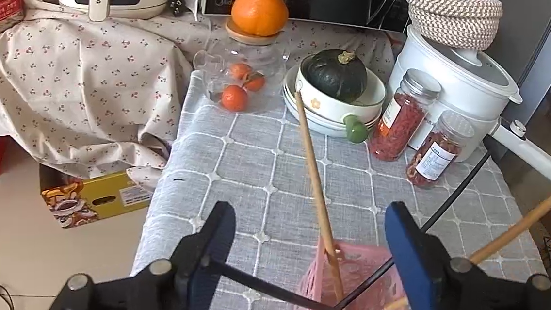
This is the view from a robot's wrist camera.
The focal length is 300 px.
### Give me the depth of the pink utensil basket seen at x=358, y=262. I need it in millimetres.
About 237 mm.

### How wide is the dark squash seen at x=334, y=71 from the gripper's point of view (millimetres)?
About 102 mm.

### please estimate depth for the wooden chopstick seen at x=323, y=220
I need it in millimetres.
About 211 mm.

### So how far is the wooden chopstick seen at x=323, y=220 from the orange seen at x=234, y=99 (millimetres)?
About 292 mm.

